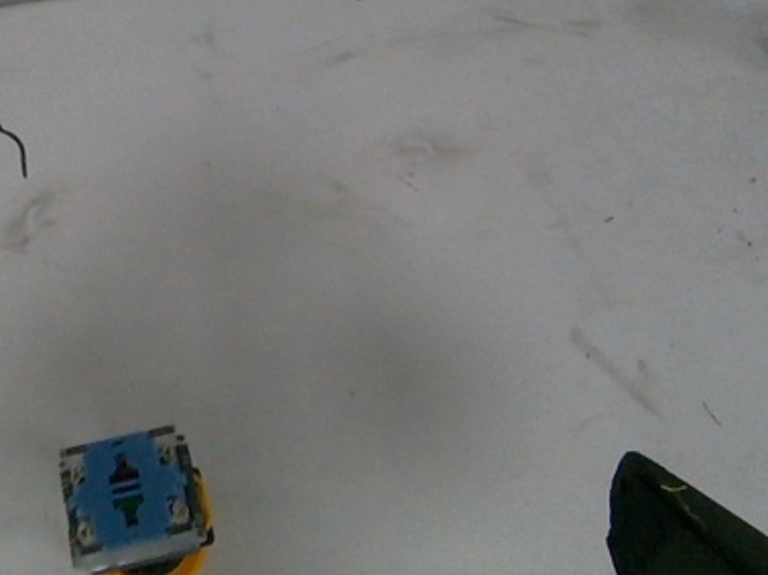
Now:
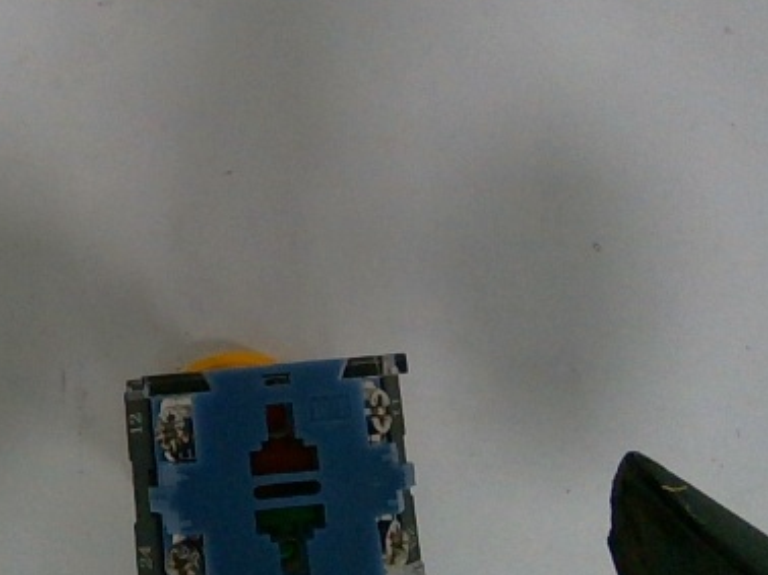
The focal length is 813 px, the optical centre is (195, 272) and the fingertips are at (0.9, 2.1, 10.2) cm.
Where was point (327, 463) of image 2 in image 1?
[143, 475]
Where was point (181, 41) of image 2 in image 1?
[101, 317]
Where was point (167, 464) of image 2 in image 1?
[75, 487]
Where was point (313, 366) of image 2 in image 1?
[134, 435]
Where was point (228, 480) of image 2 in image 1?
[99, 488]
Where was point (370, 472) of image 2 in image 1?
[162, 476]
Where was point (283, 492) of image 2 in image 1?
[124, 490]
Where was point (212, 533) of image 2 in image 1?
[95, 512]
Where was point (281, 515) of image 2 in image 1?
[124, 500]
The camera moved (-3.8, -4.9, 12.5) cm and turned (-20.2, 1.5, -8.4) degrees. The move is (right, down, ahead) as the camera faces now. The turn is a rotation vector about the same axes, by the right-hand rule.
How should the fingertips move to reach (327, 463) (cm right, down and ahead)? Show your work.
In image 1: (143, 475)
Lens distortion: small
Corrected for the turn = (143, 475) rotated by (20.2, -1.5, 8.4) degrees = (115, 174)
Shift in y = 174 - 463 = -289 px
Pixels from centre = 174 - 272 = -98 px
Depth = (focal length * move down - pixels from centre * move ahead) / shift = (813 * (-4.9) - (-98) * 12.5) / (-289) = (-3983.7 - (-1225)) / (-289) = -2758.7 / (-289) = 9.5 cm
Right of the camera = (x - centre x) * depth / focal length = (327 - 195) * 9.5 / 813 = 1.5 cm
Down from the camera = (y - centre y) * depth / focal length = (463 - 272) * 9.5 / 813 = 2.2 cm
From the fingertips = (right, down, depth) - fingertips = (1.5, 2.2, 9.5) - (0.9, 2.1, 10.2) = (0.6, 0.1, -0.7) cm
If I closed now, would that point be between the fingertips? yes
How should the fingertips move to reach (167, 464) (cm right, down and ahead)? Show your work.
In image 1: (75, 487)
Lens distortion: small
Corrected for the turn = (75, 487) rotated by (20.2, -1.5, 8.4) degrees = (48, 176)
Shift in y = 176 - 464 = -288 px
Pixels from centre = 176 - 272 = -96 px
Depth = (focal length * move down - pixels from centre * move ahead) / shift = (813 * (-4.9) - (-96) * 12.5) / (-288) = (-3983.7 - (-1200)) / (-288) = -2783.7 / (-288) = 9.7 cm
Right of the camera = (x - centre x) * depth / focal length = (167 - 195) * 9.7 / 813 = -0.3 cm
Down from the camera = (y - centre y) * depth / focal length = (464 - 272) * 9.7 / 813 = 2.3 cm
From the fingertips = (right, down, depth) - fingertips = (-0.3, 2.3, 9.7) - (0.9, 2.1, 10.2) = (-1.2, 0.2, -0.5) cm
If I closed now, would that point be between the fingertips? yes
